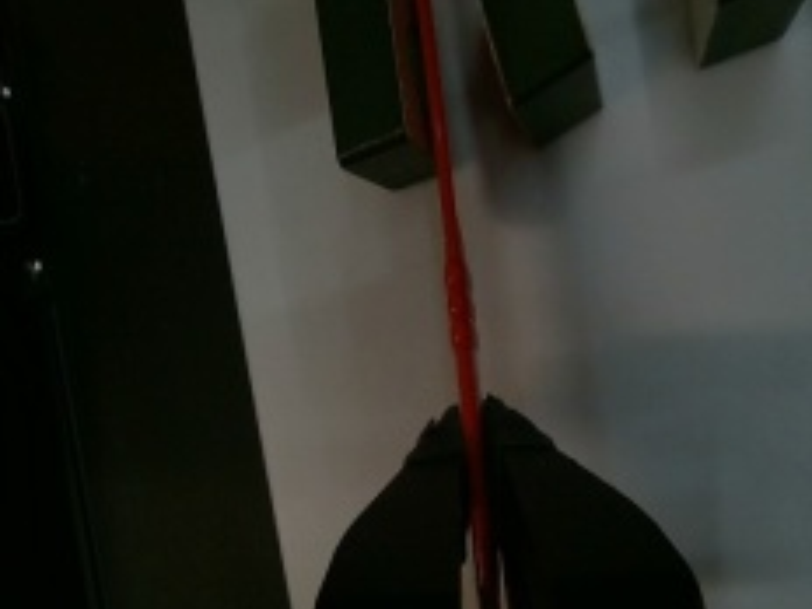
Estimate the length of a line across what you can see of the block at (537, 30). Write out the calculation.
Physical span ~ 2.1 cm
Opposite edges: (490, 45), (580, 18)
Apparent span = sqrt((580 - 490)**2 + (45 - 18)**2) = 94 px
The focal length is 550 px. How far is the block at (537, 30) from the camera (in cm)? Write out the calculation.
Depth = focal length * physical span / apparent span = 550 * 2.1 / 94 = 12.3 cm
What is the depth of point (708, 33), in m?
0.129
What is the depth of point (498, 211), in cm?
16.7
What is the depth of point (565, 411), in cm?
16.7
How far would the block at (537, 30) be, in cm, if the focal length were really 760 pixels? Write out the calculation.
Depth = focal length * physical span / apparent span = 760 * 2.1 / 94 = 17.0 cm
